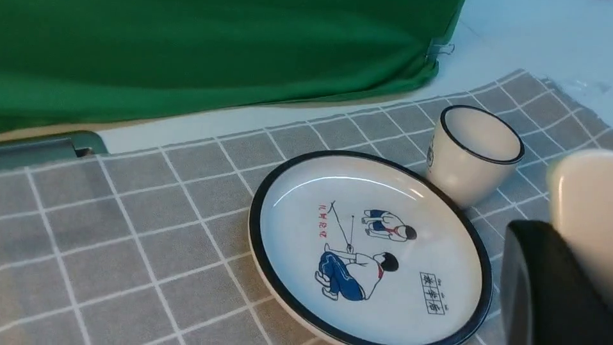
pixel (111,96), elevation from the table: 0.027m
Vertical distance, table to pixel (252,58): 0.052m
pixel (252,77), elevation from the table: 0.031m
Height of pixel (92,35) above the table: 0.080m
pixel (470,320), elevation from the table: 0.018m
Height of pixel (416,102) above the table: 0.000m
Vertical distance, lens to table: 0.330m
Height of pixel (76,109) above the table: 0.021m
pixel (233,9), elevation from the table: 0.100m
